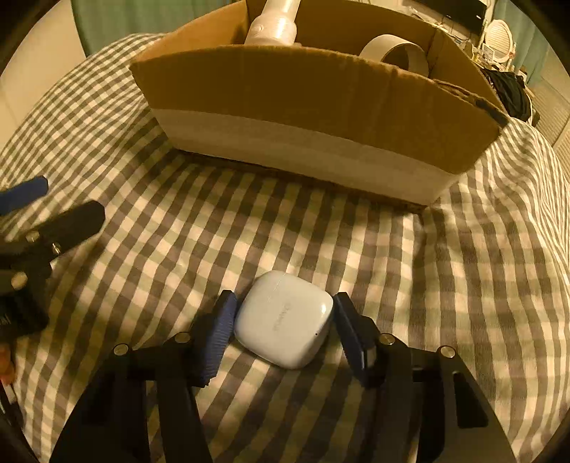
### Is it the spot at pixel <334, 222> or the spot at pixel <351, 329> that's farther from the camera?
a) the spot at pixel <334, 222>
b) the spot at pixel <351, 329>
a)

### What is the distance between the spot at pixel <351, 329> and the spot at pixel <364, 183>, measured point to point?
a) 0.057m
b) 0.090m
b)

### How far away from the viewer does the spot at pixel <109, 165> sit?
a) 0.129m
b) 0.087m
a)

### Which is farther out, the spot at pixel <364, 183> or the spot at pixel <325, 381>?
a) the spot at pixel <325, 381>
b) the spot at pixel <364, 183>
b)

